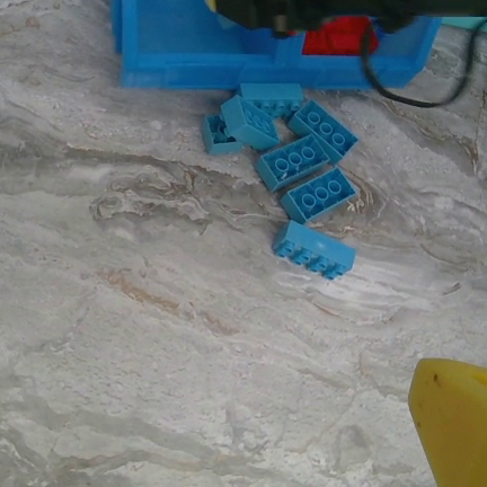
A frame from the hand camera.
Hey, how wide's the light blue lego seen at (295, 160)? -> 1.4 inches.
